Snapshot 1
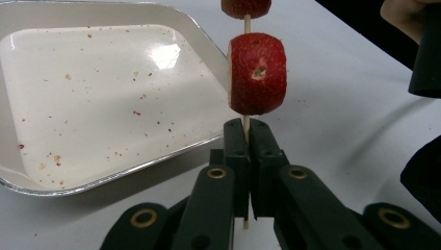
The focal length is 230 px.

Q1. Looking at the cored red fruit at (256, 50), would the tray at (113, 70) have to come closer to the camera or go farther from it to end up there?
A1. closer

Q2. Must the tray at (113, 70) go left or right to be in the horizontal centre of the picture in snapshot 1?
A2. right

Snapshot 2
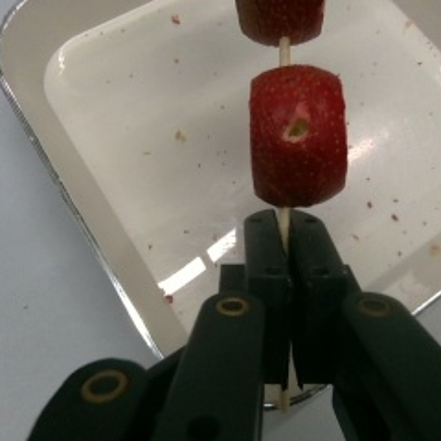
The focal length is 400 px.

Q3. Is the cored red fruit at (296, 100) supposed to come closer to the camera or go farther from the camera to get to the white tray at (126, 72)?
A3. farther

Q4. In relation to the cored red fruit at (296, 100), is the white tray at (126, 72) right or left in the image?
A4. left

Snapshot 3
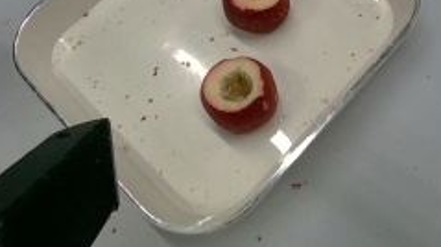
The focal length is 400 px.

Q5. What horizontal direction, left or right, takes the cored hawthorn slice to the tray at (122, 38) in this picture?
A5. left

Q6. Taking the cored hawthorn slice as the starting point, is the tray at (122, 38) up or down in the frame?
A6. up

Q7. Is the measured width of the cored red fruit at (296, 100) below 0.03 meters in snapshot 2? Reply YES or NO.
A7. YES

